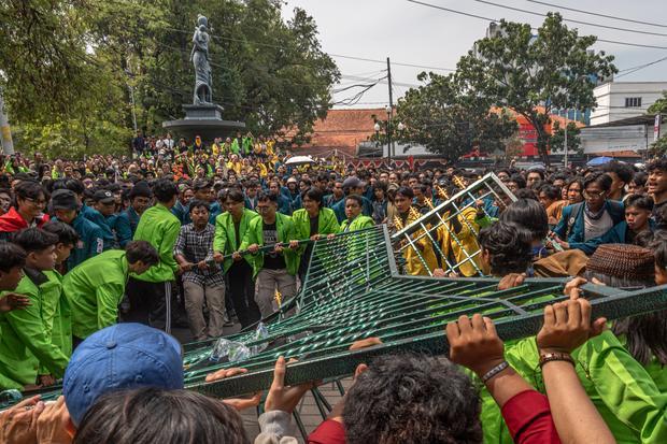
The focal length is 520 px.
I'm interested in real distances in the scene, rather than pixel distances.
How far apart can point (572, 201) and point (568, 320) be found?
543 cm

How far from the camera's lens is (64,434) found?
4.83 ft

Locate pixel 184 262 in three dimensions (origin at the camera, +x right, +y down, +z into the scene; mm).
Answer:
(-1551, 426, 5445)

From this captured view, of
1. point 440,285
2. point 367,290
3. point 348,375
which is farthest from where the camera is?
point 367,290

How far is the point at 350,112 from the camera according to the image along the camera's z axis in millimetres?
53219

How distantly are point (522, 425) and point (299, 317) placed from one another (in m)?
1.77

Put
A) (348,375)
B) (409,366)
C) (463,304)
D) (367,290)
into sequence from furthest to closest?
(367,290) > (463,304) > (348,375) > (409,366)

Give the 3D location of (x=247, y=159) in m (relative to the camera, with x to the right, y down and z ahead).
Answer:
(-2.93, -2.14, 17.92)

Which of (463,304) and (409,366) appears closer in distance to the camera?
(409,366)

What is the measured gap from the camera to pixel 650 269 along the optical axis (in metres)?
1.86

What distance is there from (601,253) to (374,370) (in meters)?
1.17

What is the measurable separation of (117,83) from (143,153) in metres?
11.4

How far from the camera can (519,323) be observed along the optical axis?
132 cm

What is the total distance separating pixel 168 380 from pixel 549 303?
105 cm

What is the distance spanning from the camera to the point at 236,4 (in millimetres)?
30391

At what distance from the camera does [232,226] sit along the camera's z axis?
5672mm

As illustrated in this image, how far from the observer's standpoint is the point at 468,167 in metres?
39.5

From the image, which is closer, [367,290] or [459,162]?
[367,290]

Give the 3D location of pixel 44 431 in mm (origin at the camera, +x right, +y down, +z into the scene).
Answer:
(-822, 597, 1489)

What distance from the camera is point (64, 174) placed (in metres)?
11.9

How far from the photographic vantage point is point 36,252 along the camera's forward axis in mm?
3201

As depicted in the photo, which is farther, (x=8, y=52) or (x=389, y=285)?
(x=8, y=52)

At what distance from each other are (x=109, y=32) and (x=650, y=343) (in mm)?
11680
